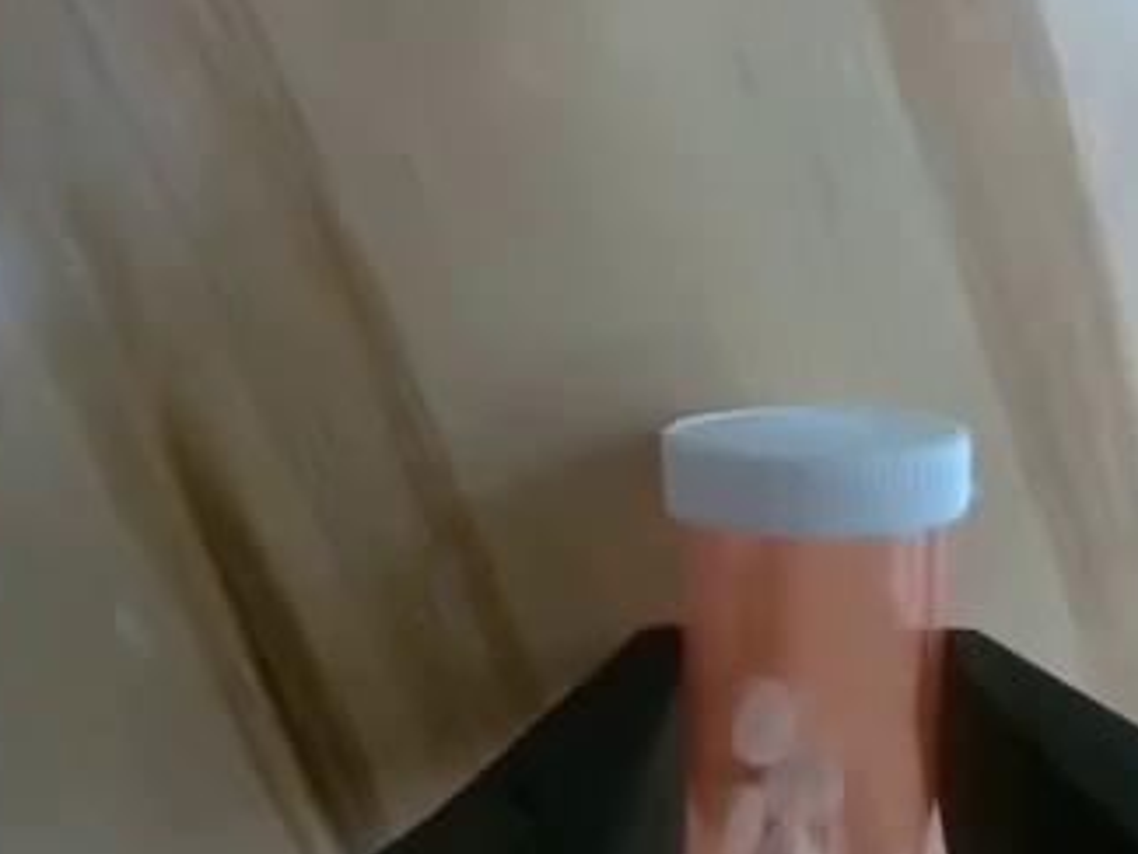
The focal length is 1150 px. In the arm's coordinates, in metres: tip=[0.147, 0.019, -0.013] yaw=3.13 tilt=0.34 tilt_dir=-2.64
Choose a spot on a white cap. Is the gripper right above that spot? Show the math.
White cap: at (821, 477)
Where the gripper would land: (832, 686)
Offset right in the image ≈ -0.006 m
Offset up in the image ≈ 0.022 m
Image right, in the arm's axes = (cos(yaw), sin(yaw)) = (cos(3.13), sin(3.13)) = (-1.000, 0.012)
Image up, in the arm's axes = (-sin(yaw), cos(yaw)) = (-0.012, -1.000)
Move = offset right × image right + offset up × image up = -0.006 × (-1.000, 0.012) + 0.022 × (-0.012, -1.000) = (0.006, -0.022) m
Target = tip + move = (0.147, 0.019) + (0.006, -0.022) = (0.153, -0.003) m
Distance to move = √(0.006² + (-0.022)²) = 0.023 m
Lined up (within 0.02 m)? 0.023 ≥ 0.02, so no
